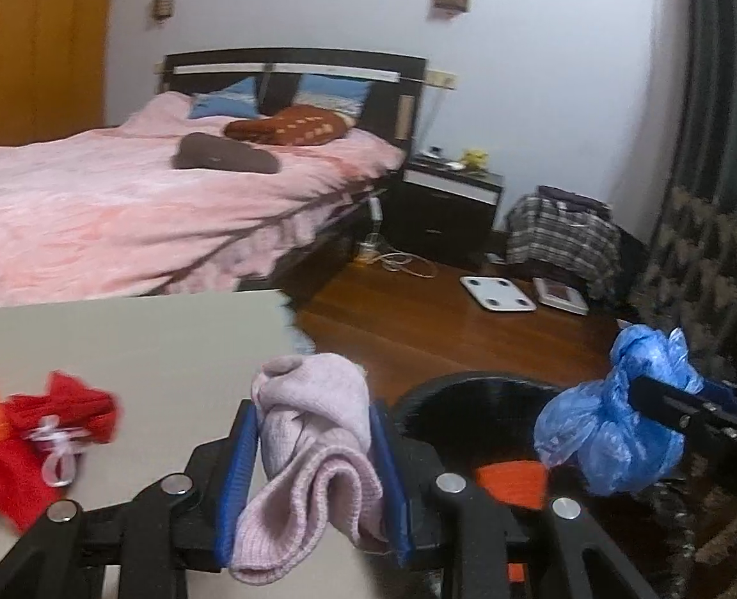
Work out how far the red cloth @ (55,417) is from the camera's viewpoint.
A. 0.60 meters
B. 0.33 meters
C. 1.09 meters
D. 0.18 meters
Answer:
D. 0.18 meters
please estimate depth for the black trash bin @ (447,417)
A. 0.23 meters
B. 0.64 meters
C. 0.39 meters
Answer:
C. 0.39 meters
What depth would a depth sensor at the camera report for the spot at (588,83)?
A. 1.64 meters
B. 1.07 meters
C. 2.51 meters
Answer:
A. 1.64 meters
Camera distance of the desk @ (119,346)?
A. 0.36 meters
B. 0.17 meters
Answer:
A. 0.36 meters
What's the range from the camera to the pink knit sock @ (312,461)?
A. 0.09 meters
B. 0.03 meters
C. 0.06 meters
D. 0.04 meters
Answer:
A. 0.09 meters
